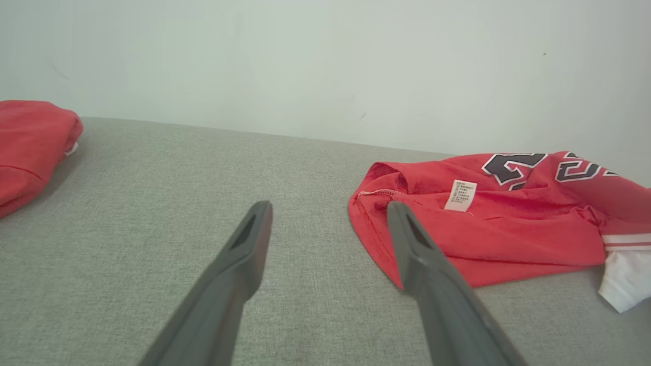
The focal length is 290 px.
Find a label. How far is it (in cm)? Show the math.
Position in the image: (463, 188)
Edges: (456, 210), (466, 181)
Apparent span = √((466 - 456)² + (210 - 181)²) = 31 px
Actual span ≈ 3.0 cm
Distance from the camera = focal length · actual span / apparent span = 290 · 3.0 / 31 = 28.1 cm
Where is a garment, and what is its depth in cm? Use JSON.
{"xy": [556, 212], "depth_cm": 30.2}
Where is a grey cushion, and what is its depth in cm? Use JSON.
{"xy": [65, 282], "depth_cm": 18.4}
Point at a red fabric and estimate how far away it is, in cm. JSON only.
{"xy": [2, 148], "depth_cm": 21.5}
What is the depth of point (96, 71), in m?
0.512
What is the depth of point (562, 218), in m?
0.289
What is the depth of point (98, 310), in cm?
17.4
